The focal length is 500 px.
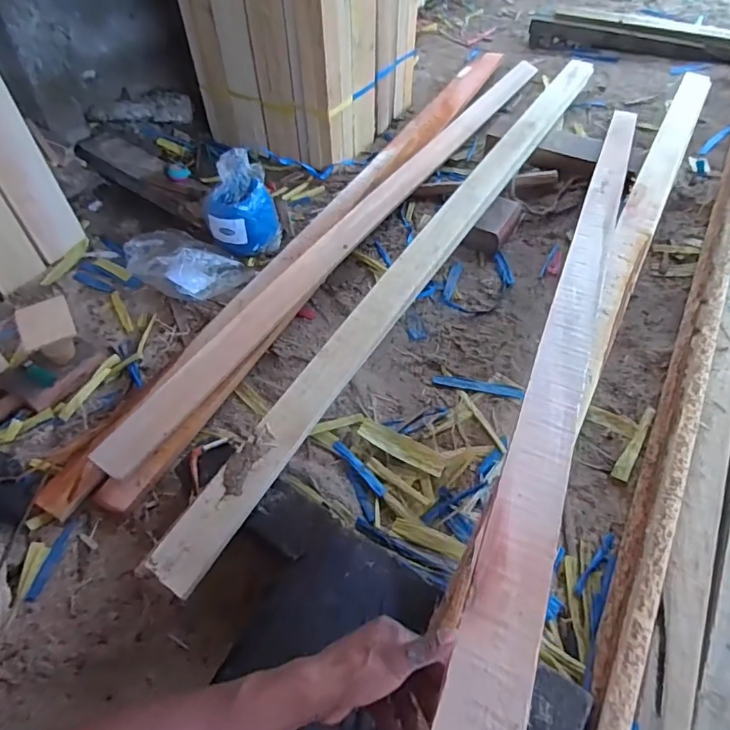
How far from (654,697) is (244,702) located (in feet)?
1.994

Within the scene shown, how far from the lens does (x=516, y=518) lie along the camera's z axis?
0.560 meters

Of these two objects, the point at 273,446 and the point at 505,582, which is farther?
the point at 273,446

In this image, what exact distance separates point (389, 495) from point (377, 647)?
0.463m

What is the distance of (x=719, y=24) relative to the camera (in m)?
1.991

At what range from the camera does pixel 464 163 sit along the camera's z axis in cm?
157.3

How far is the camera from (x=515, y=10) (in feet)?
7.036

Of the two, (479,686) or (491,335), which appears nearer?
(479,686)

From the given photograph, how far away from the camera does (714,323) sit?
1.046m

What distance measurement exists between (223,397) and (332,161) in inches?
33.86

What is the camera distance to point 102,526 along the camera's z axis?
2.905ft

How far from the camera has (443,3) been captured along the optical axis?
89.02 inches

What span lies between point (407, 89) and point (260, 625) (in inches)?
66.17

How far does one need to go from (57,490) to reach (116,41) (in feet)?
4.705

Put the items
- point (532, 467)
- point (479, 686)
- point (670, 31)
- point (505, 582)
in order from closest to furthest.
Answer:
point (479, 686)
point (505, 582)
point (532, 467)
point (670, 31)

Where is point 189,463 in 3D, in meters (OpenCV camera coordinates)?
(-0.291, 0.160, 0.844)

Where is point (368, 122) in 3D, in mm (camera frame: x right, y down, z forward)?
(10, -783, 1574)

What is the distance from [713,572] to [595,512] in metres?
0.180

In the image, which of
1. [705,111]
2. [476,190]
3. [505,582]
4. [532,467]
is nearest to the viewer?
[505,582]

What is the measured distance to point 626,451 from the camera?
0.973 m

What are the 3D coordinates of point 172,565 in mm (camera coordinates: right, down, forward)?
(-272, 281, 731)

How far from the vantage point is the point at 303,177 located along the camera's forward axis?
1.548 m

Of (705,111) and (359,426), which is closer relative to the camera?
(359,426)
